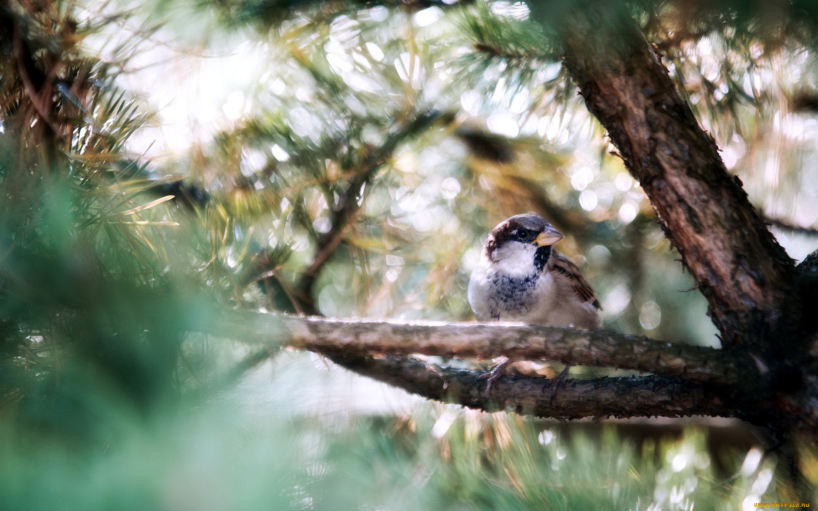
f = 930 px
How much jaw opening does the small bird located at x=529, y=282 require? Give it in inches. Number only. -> 2.5
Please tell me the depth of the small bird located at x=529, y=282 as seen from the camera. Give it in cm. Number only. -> 55.6
